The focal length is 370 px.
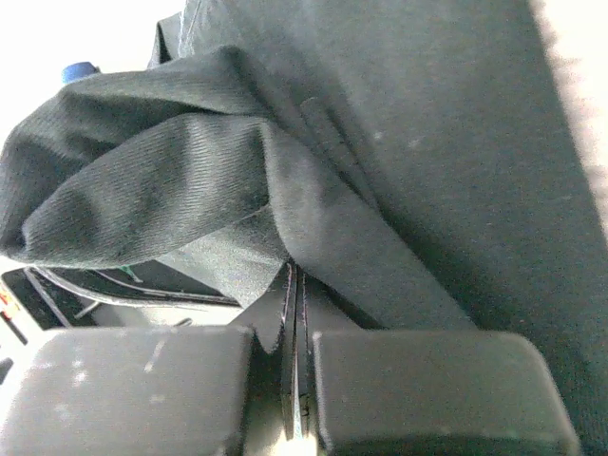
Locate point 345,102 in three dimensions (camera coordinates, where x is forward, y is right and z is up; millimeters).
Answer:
(112, 12, 38)

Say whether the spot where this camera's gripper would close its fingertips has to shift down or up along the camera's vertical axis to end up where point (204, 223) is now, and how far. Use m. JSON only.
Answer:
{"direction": "up", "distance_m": 0.019}

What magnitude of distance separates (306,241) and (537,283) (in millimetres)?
57

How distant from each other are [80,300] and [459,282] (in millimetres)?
194

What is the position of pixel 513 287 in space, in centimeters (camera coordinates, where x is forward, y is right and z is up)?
(8.9, 5.0, -1.4)

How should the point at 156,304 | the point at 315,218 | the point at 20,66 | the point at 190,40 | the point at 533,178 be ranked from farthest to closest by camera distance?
the point at 20,66 > the point at 156,304 > the point at 190,40 > the point at 315,218 > the point at 533,178

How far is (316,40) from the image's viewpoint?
0.11m

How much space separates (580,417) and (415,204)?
0.06 m

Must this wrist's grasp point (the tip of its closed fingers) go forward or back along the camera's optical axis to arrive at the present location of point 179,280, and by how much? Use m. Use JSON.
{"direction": "forward", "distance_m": 0.073}

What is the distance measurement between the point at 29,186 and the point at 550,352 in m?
0.14

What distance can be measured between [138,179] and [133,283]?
13.2 cm

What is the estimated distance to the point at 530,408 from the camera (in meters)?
0.03

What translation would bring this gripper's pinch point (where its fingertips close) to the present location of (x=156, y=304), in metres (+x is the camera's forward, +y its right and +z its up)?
(0.053, -0.079, -0.024)

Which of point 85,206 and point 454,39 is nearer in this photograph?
point 454,39

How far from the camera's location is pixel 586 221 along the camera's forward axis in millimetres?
75

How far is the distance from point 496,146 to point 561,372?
55 millimetres

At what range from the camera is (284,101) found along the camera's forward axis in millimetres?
120

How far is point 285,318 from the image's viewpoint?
9.0 cm

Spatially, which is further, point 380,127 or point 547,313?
point 380,127

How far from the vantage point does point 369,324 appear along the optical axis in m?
0.10

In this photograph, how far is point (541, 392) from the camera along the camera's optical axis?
32mm

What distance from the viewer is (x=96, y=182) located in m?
0.11

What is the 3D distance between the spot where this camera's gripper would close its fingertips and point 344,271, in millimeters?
50

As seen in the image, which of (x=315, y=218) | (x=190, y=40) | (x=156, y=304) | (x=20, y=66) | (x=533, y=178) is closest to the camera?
(x=533, y=178)

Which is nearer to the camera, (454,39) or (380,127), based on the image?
(454,39)

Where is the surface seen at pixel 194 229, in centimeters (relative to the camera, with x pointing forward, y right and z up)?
(11.5, -3.5, -0.1)

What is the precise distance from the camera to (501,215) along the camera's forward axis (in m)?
0.09
